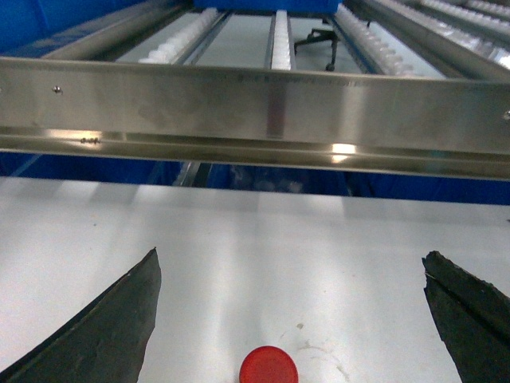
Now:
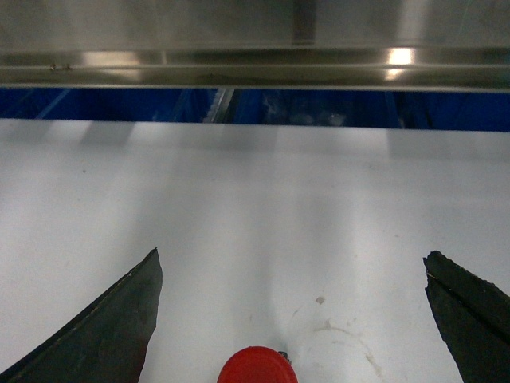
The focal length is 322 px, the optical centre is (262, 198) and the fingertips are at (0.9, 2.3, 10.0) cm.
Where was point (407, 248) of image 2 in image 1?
[362, 285]
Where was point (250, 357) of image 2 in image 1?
[261, 354]
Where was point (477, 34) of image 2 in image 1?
[396, 140]
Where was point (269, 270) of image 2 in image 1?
[258, 304]
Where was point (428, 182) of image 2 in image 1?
[373, 236]
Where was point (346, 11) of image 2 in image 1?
[308, 121]
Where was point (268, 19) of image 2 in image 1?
[251, 120]
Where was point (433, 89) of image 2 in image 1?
[373, 171]
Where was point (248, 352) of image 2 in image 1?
[260, 351]
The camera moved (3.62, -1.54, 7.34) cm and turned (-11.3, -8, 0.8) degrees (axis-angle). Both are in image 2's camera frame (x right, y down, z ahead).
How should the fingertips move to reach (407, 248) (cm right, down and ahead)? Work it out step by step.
In image 1: (362, 285)
Lens distortion: small
Corrected for the turn = (362, 285) rotated by (11.3, 8, -0.8) degrees = (410, 221)
Parallax in y = 221 - 248 = -27 px
Pixels from centre = 221 - 198 = 23 px
Depth = (focal length * move down - pixels from centre * move ahead) / parallax = (322 * (-1.54) - 23 * 7.34) / (-27) = (-495.88 - 168.82) / (-27) = -664.7 / (-27) = 24.6 cm
Right of the camera = (x - centre x) * depth / focal length = (407 - 262) * 24.6 / 322 = 11.1 cm
Down from the camera = (y - centre y) * depth / focal length = (248 - 198) * 24.6 / 322 = 3.8 cm
Offset = (right, down, depth) - fingertips = (11.1, 3.8, 24.6) - (0.9, 2.3, 10.0) = (10.2, 1.5, 14.6) cm
Would the fingertips close on that exact spot? no
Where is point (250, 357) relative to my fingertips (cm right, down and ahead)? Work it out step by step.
In image 1: (261, 354)
Lens distortion: small
Corrected for the turn = (261, 354) rotated by (11.3, 8, -0.8) degrees = (306, 282)
Parallax in y = 282 - 357 = -75 px
Pixels from centre = 282 - 198 = 84 px
Depth = (focal length * move down - pixels from centre * move ahead) / parallax = (322 * (-1.54) - 84 * 7.34) / (-75) = (-495.88 - 616.56) / (-75) = -1112.44 / (-75) = 14.8 cm
Right of the camera = (x - centre x) * depth / focal length = (250 - 262) * 14.8 / 322 = -0.6 cm
Down from the camera = (y - centre y) * depth / focal length = (357 - 198) * 14.8 / 322 = 7.3 cm
Offset = (right, down, depth) - fingertips = (-0.6, 7.3, 14.8) - (0.9, 2.3, 10.0) = (-1.5, 5.0, 4.8) cm
Would the fingertips close on that exact spot? no
